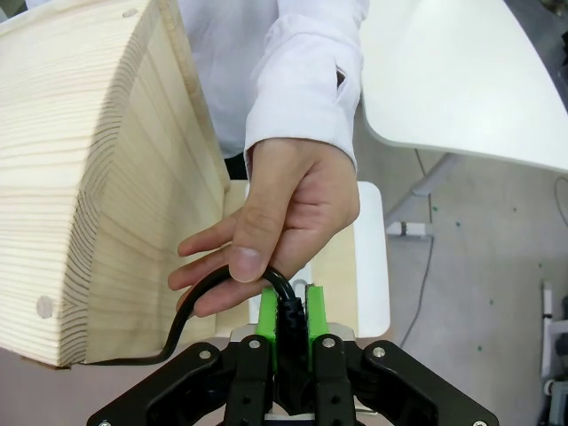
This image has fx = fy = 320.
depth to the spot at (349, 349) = 10 cm
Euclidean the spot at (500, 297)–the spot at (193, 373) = 164 cm
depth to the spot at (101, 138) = 11 cm
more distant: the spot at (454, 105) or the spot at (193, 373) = the spot at (454, 105)
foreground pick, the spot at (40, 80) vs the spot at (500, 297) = the spot at (40, 80)
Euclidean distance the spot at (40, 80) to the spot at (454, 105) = 65 cm
